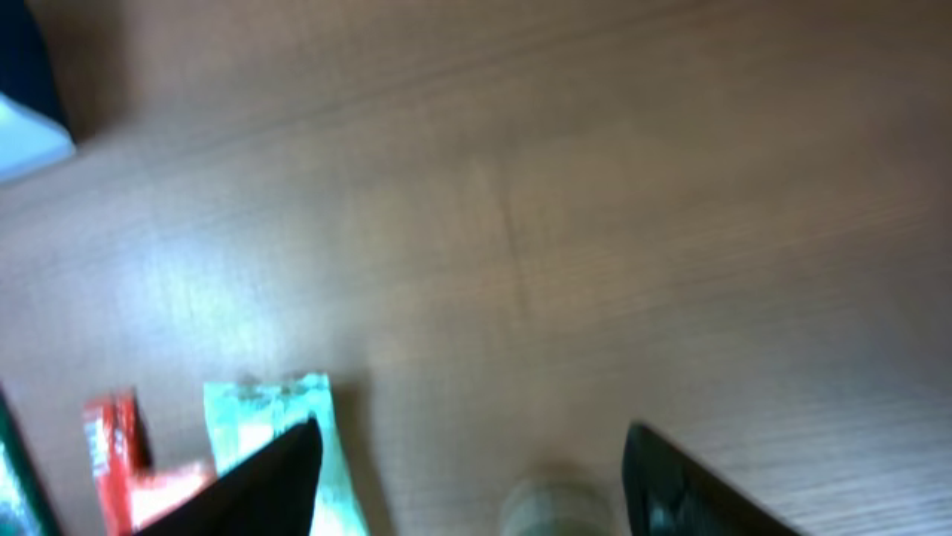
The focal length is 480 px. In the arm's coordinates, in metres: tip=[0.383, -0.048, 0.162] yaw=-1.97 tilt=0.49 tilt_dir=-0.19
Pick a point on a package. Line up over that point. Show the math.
Package: at (140, 492)
Spot straight below the gripper: (507, 345)
Error right in the picture ≈ -0.205 m
Error up in the picture ≈ -0.084 m
Picture right, in the arm's axes = (cos(yaw), sin(yaw)) = (cos(-1.97), sin(-1.97)) = (-0.389, -0.921)
Picture up, in the arm's axes = (-sin(yaw), cos(yaw)) = (0.921, -0.389)
Move = error right × picture right + error up × picture up = -0.205 × (-0.389, -0.921) + (-0.084) × (0.921, -0.389) = (0.002, 0.221) m
Goal = tip + move = (0.383, -0.048) + (0.002, 0.221) = (0.385, 0.173) m
Distance to move = √(0.002² + 0.221²) = 0.221 m
Lined up before moving (within 0.02 m)? 0.221 ≥ 0.02, so no
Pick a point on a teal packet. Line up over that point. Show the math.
Teal packet: at (253, 410)
Spot straight below the gripper: (507, 345)
Error right in the picture ≈ -0.134 m
Error up in the picture ≈ -0.035 m
Picture right, in the arm's axes = (cos(yaw), sin(yaw)) = (cos(-1.97), sin(-1.97)) = (-0.389, -0.921)
Picture up, in the arm's axes = (-sin(yaw), cos(yaw)) = (0.921, -0.389)
Move = error right × picture right + error up × picture up = -0.134 × (-0.389, -0.921) + (-0.035) × (0.921, -0.389) = (0.020, 0.137) m
Goal = tip + move = (0.383, -0.048) + (0.020, 0.137) = (0.403, 0.089) m
Distance to move = √(0.020² + 0.137²) = 0.138 m
Lined up before moving (within 0.02 m)? 0.138 ≥ 0.02, so no
